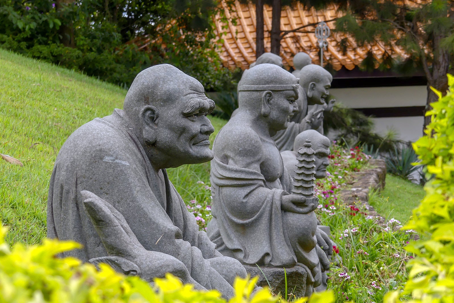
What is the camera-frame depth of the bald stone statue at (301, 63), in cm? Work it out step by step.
Opposite edges: (308, 54), (291, 73)
True span parallel to the image plane ~ 35.8 cm
Span in pixels = sqrt((308 - 291)**2 + (73 - 54)**2) = 25 px
Focal length ~ 530 px
Distance from the camera = focal length * true span / span in pixels = 530 * 35.8 / 25 = 759.0 cm
